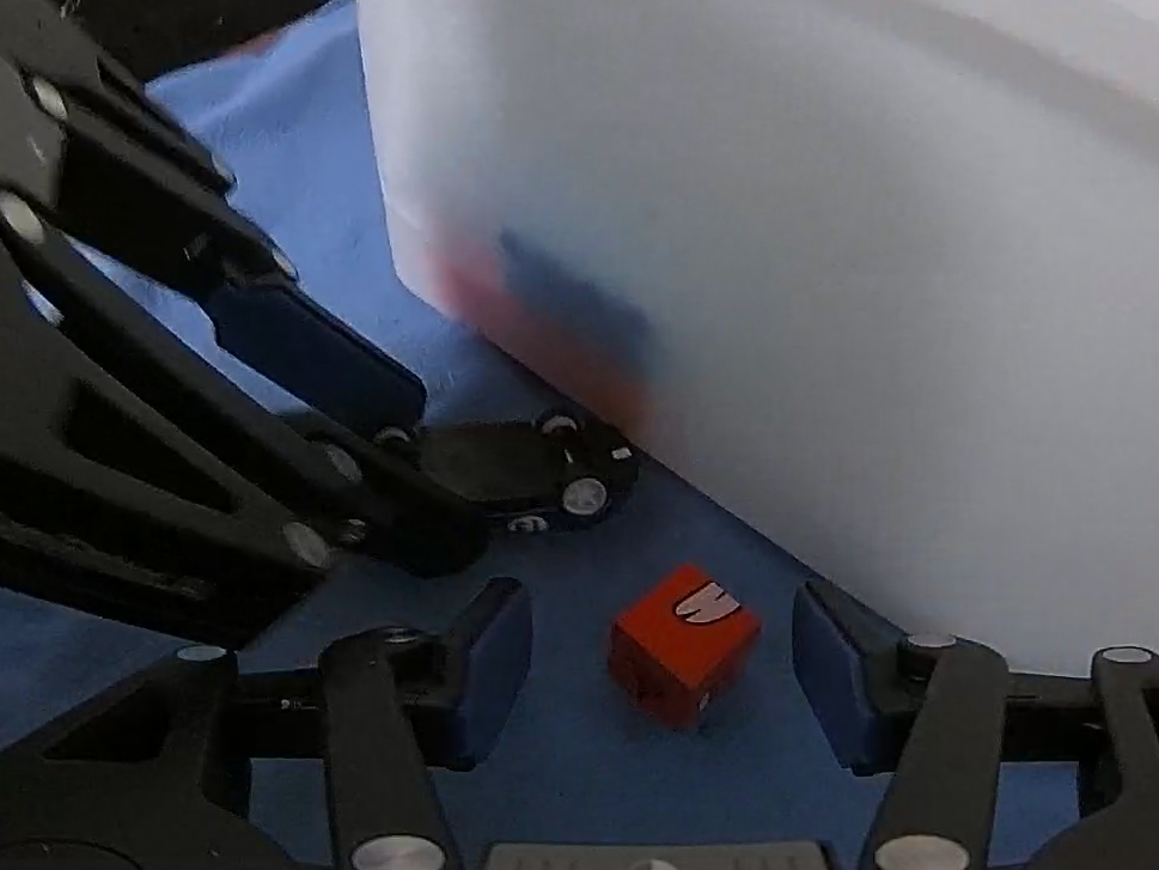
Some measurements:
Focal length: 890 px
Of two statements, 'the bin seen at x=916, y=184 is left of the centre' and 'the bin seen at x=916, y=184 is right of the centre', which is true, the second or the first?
the second
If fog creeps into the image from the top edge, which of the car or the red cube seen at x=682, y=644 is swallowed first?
the car
